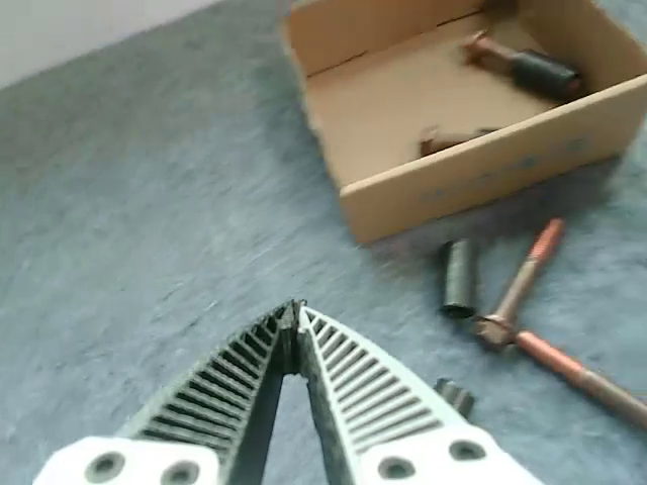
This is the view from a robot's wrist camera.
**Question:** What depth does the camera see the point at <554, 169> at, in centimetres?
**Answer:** 23.6 cm

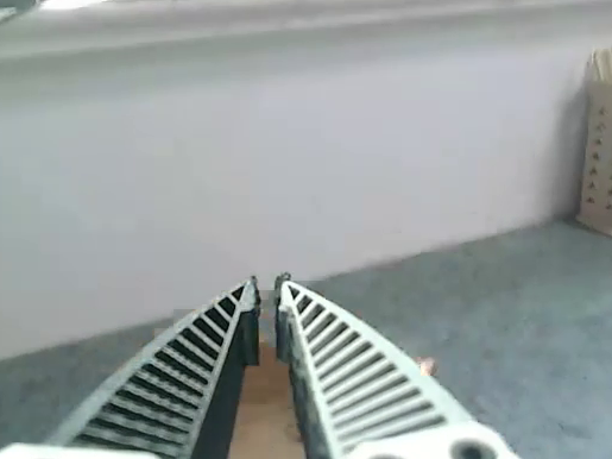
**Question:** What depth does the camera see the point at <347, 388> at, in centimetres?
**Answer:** 9.0 cm

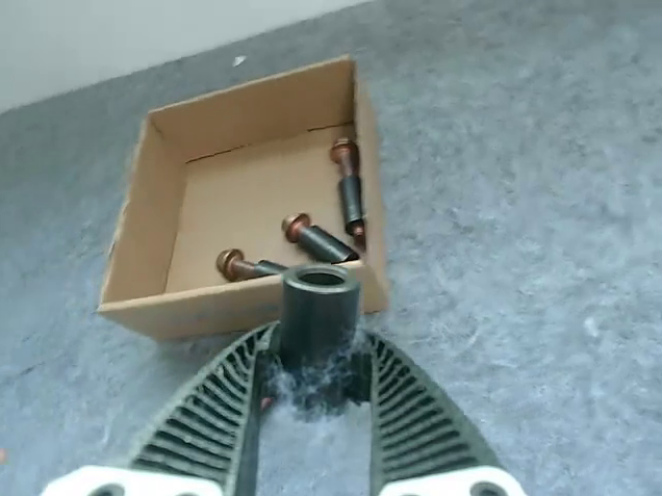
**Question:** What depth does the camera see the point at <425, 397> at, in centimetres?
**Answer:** 9.6 cm

